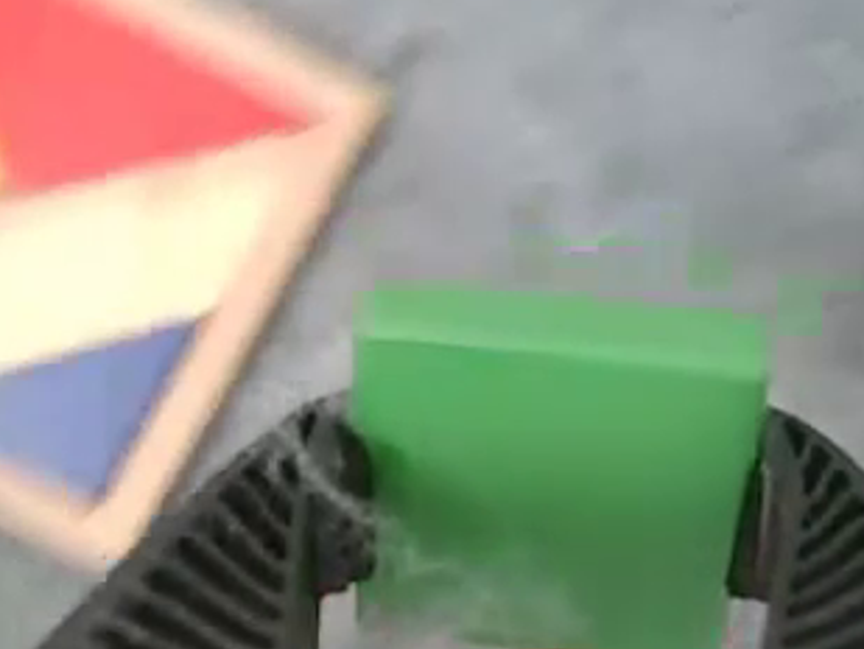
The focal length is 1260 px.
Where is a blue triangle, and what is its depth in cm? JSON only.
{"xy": [65, 415], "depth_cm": 27.5}
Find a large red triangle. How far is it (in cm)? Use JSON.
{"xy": [85, 93], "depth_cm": 27.8}
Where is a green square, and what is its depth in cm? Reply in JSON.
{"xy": [563, 443], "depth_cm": 11.9}
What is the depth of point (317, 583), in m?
0.11
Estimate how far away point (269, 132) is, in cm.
28.4
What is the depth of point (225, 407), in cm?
28.4
